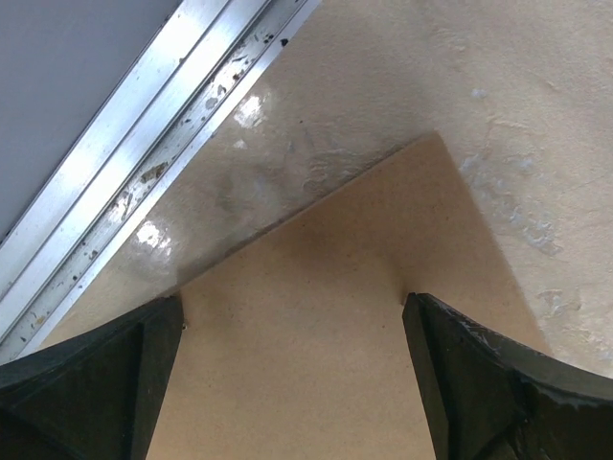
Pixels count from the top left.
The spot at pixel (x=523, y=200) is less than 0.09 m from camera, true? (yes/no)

no

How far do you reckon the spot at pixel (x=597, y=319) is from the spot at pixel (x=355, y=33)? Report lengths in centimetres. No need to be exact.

15 cm

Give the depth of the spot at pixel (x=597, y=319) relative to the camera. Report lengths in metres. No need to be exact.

0.17 m

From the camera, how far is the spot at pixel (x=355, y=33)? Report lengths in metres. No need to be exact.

0.13 m

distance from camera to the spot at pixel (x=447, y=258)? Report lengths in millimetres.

154 mm

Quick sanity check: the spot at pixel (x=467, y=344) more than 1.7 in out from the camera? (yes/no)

yes

